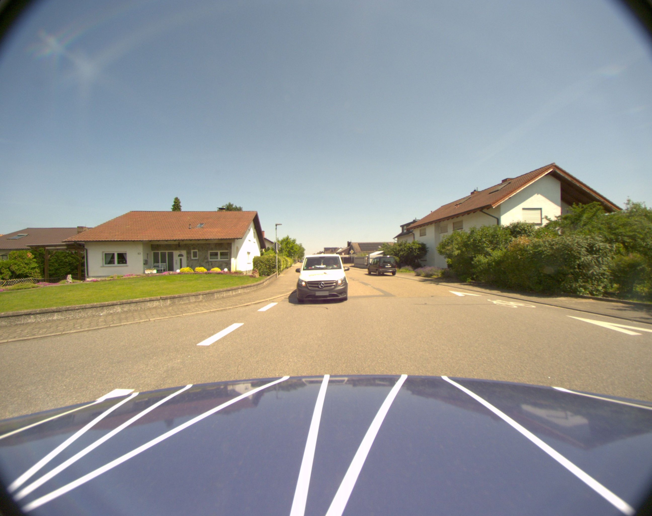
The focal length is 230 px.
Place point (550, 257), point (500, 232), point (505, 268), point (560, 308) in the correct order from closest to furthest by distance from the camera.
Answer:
point (560, 308), point (550, 257), point (505, 268), point (500, 232)

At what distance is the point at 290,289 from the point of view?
1330 cm

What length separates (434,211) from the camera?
102ft

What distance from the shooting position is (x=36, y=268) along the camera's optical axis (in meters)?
19.6

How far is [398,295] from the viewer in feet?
33.7

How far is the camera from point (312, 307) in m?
8.23

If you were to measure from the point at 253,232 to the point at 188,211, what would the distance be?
25.5 feet

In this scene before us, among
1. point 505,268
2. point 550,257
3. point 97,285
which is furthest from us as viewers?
point 97,285

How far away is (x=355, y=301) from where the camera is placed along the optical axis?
9.01 m

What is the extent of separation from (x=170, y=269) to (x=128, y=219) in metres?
8.46

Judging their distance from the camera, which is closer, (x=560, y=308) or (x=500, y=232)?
(x=560, y=308)

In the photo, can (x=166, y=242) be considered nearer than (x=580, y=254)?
No

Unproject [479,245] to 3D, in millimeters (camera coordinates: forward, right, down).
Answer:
(13012, 8627, -832)

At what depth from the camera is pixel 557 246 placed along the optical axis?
8.94 metres

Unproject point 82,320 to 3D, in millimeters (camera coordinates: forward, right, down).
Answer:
(6411, -6866, 1669)

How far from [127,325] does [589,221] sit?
2473 cm

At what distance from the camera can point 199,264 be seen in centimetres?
2258

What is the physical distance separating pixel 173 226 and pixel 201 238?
5051 millimetres

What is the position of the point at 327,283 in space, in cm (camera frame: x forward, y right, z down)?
(793, 0, 81)

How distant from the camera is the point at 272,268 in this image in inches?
888

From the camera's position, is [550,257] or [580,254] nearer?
[580,254]

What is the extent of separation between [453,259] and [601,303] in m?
7.35

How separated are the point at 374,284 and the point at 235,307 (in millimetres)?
9020
